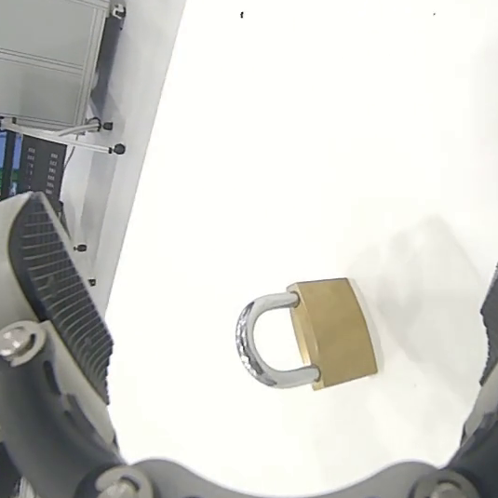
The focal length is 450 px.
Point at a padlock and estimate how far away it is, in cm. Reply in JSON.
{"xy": [329, 323], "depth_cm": 19.0}
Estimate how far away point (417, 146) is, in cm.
18.0
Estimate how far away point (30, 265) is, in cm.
9.4
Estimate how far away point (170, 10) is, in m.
2.183
